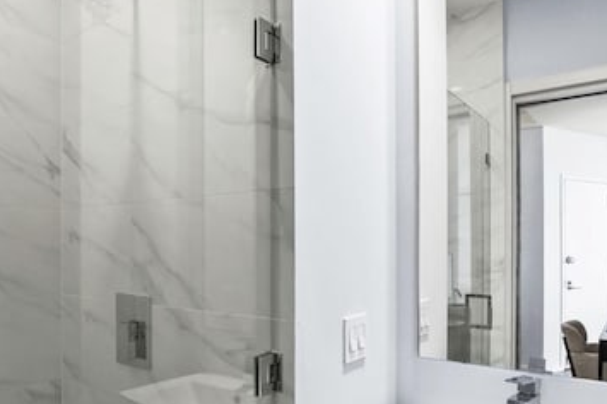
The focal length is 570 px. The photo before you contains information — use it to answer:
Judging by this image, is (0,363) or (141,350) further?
(141,350)

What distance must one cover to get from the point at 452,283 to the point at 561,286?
274mm

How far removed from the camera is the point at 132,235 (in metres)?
1.05

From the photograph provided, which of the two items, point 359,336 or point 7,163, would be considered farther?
point 359,336

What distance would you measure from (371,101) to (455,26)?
1.07ft

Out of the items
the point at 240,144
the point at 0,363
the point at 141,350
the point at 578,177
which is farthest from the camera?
the point at 578,177

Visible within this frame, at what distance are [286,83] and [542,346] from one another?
942 millimetres

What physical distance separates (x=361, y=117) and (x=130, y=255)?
0.77 metres

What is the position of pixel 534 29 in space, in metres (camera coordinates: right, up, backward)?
(0.60, 0.45, -1.58)

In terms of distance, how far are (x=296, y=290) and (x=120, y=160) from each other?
48 cm

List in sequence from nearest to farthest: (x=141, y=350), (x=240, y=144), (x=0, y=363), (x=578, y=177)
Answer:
1. (x=0, y=363)
2. (x=141, y=350)
3. (x=240, y=144)
4. (x=578, y=177)

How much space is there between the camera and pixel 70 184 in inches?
37.6

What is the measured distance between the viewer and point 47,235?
92cm

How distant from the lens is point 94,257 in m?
0.99

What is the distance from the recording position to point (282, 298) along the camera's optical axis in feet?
4.14

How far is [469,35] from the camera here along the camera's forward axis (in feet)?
5.42

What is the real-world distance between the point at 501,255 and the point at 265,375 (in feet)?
2.46

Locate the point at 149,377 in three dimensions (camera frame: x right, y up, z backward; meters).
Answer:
(-0.31, -0.35, -1.08)

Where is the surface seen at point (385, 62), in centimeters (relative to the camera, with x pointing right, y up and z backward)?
(23, 40, -170)

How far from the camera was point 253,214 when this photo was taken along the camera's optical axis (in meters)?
1.27

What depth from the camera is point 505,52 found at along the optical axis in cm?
162

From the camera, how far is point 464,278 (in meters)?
1.63
